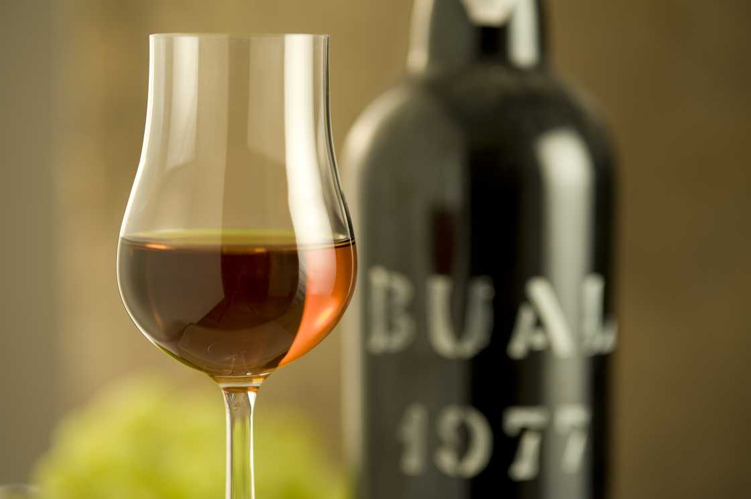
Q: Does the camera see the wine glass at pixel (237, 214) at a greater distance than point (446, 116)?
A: No
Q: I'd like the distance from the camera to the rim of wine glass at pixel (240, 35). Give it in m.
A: ~0.377 m
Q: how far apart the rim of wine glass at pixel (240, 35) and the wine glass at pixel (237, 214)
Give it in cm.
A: ~4.6 cm
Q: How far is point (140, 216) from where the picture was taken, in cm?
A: ~38.6 cm
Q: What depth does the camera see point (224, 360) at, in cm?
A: ~39.0 cm
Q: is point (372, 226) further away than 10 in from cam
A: Yes
